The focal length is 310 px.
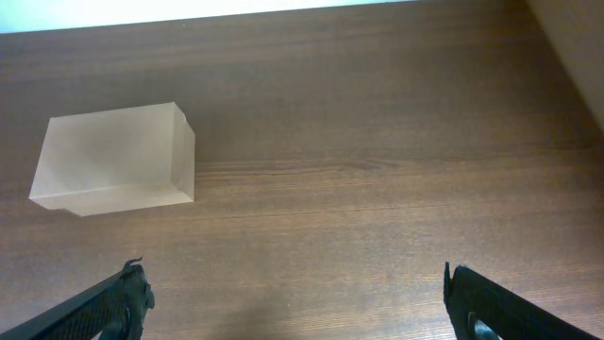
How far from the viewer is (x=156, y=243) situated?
1.593ft

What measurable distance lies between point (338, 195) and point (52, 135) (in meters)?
0.453

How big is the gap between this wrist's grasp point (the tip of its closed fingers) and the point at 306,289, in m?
0.382

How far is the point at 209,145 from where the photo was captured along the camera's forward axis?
1.835 ft

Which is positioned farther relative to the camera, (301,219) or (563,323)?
(301,219)

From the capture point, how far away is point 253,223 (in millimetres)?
495

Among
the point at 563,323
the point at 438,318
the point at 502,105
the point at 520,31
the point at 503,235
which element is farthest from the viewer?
the point at 520,31

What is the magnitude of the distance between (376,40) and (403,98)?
16.2 cm

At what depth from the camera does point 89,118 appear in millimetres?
471

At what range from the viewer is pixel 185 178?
0.487 m

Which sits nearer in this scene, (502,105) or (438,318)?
(438,318)

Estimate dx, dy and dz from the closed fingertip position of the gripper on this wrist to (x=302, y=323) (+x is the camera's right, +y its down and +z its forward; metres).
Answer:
(0.005, 0.183, 0.336)

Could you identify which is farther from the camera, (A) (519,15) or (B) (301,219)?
(A) (519,15)

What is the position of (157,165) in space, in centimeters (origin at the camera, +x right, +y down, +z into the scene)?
(-19.9, -0.4, 42.7)

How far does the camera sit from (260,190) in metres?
0.519

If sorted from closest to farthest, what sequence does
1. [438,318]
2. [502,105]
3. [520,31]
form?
[438,318], [502,105], [520,31]

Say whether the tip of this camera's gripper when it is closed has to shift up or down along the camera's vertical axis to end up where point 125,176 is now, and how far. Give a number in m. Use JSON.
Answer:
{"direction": "up", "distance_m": 0.025}

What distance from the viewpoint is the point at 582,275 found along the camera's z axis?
447 millimetres

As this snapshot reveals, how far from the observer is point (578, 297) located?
43.4 cm

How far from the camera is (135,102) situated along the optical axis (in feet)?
1.997

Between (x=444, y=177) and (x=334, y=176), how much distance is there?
0.188 metres

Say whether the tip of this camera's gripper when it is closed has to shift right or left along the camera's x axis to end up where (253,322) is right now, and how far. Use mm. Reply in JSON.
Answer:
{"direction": "left", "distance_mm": 65}

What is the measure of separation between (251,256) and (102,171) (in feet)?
0.806

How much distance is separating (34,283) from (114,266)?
12.2cm

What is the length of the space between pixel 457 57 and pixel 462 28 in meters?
0.089

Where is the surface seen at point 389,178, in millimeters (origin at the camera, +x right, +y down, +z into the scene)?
(153, 16, 521)

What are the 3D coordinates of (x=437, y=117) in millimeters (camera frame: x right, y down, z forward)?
(258, -96, 571)
